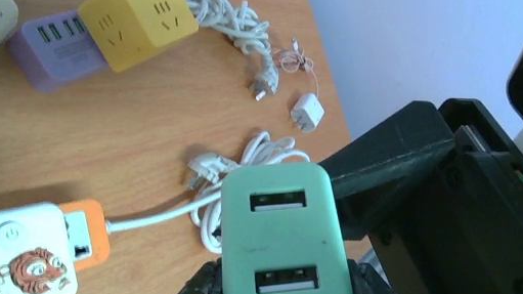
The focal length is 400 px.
In the camera view, does sliding the yellow cube at (137, 16) away from the purple USB block at (53, 47) mean moving it left or right? Format: JSON

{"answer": "right"}

Hooking the yellow cube at (137, 16) and towing it rightward across the picture would take it which way, toward the centre or away from the centre? Format: JSON

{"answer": "toward the centre"}

Which border of the image, right or left, is nearer to the purple USB block at (53, 47)? Format: JSON

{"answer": "left"}

